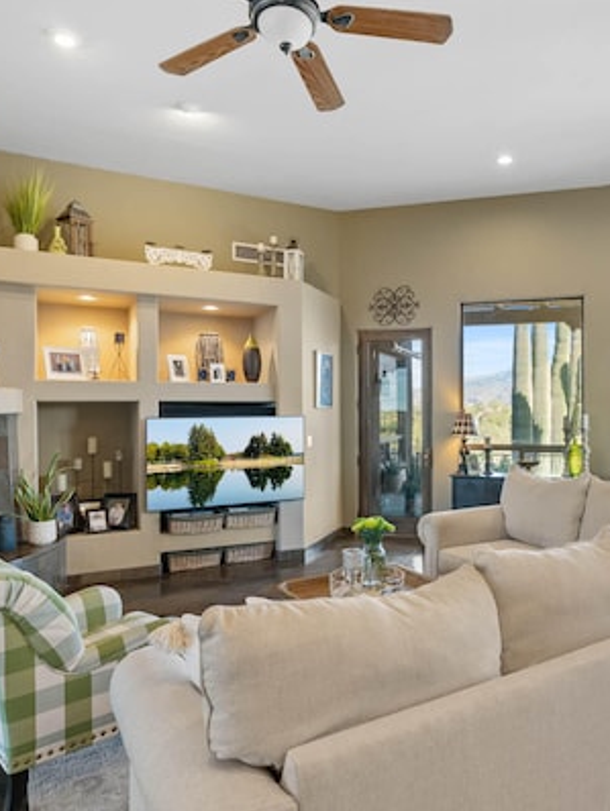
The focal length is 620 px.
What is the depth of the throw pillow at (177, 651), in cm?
159.3
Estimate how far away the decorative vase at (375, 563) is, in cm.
299.6
